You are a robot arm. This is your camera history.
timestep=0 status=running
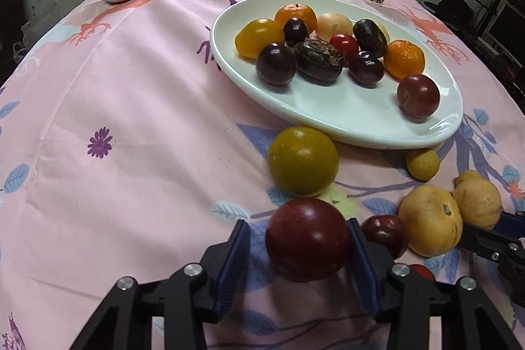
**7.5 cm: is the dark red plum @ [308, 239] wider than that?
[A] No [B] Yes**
[A] No

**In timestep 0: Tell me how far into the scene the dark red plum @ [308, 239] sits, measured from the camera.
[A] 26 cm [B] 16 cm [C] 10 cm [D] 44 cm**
[C] 10 cm

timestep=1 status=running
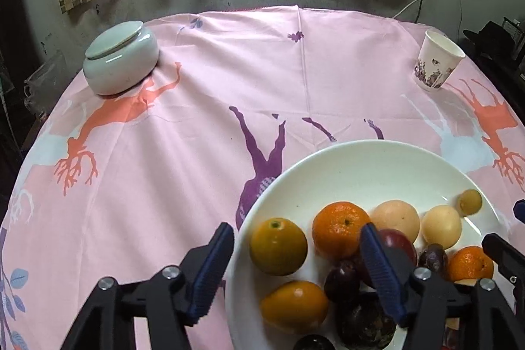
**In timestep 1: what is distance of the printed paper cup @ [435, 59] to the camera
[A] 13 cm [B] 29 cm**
[B] 29 cm

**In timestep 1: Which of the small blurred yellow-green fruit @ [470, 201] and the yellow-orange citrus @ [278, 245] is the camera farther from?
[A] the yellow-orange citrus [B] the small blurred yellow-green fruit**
[B] the small blurred yellow-green fruit

